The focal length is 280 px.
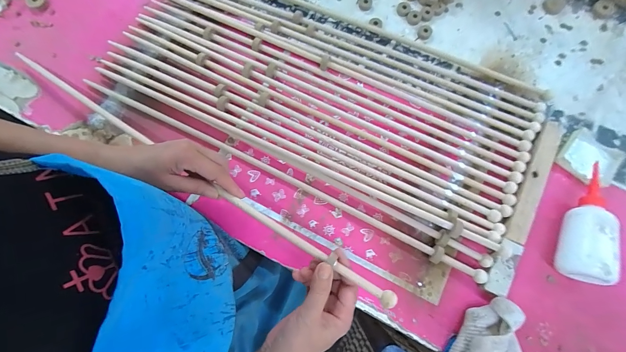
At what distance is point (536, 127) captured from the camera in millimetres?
449

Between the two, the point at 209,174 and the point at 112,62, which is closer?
the point at 209,174

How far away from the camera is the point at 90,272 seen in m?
0.208

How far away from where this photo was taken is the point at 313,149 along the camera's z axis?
454 mm

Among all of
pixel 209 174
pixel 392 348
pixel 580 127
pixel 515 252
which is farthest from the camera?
pixel 392 348

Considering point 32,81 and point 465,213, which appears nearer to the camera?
point 465,213

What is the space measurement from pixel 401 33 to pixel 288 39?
209 millimetres

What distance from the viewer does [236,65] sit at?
0.476 metres

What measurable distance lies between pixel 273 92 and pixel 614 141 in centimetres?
56.8

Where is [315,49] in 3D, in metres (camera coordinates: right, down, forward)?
(0.005, -0.225, 0.492)

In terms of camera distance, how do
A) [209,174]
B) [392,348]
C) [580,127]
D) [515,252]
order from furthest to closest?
[392,348]
[580,127]
[515,252]
[209,174]

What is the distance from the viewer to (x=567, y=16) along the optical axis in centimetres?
51.5

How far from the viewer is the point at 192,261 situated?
290 millimetres

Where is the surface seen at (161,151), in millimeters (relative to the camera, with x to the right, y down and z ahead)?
(-177, -28, 324)

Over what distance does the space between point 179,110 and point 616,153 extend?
712 millimetres

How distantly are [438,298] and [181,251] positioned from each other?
350 mm

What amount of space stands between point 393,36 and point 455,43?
0.374 feet

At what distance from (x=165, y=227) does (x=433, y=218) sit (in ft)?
1.116

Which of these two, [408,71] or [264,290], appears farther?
[408,71]

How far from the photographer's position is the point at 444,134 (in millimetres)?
457

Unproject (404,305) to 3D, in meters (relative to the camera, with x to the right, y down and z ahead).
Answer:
(0.131, 0.185, 0.399)

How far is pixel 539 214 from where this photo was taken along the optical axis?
43.3cm

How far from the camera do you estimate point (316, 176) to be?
1.455 ft
